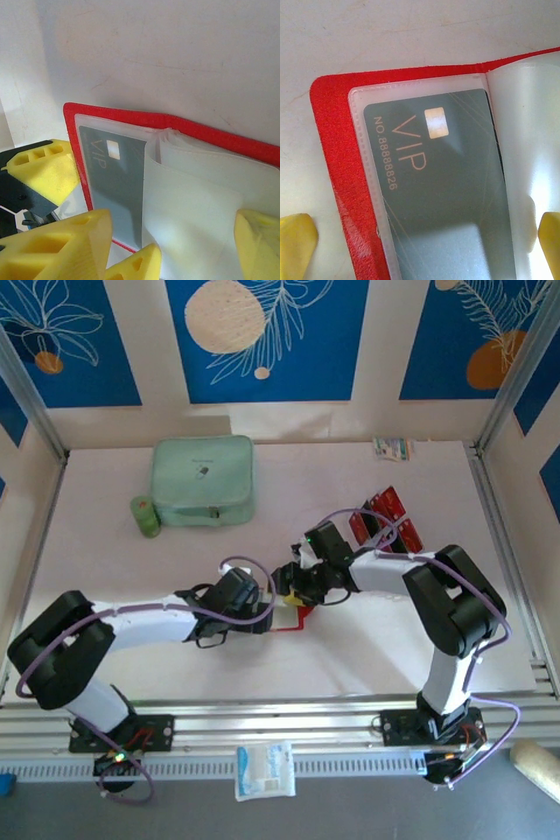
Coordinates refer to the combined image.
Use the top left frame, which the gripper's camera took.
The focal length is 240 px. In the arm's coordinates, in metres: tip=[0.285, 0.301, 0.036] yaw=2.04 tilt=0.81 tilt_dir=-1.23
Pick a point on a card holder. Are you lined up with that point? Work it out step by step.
Card holder: at (251, 148)
Spot straight below the gripper: (203, 201)
Error right in the image ≈ 0.018 m
Error up in the image ≈ 0.030 m
Image right, in the arm's axes = (cos(yaw), sin(yaw)) = (cos(2.04), sin(2.04)) = (-0.452, 0.892)
Image up, in the arm's axes = (-sin(yaw), cos(yaw)) = (-0.892, -0.452)
Move = error right · image right + error up · image up = 0.018 · (-0.452, 0.892) + 0.030 · (-0.892, -0.452) = (-0.035, 0.002) m
New position = tip + move = (0.285, 0.301) + (-0.035, 0.002) = (0.250, 0.303) m
Distance to move = √((-0.035)² + 0.002²) = 0.035 m
Lined up (within 0.02 m)? 0.035 ≥ 0.02, so no
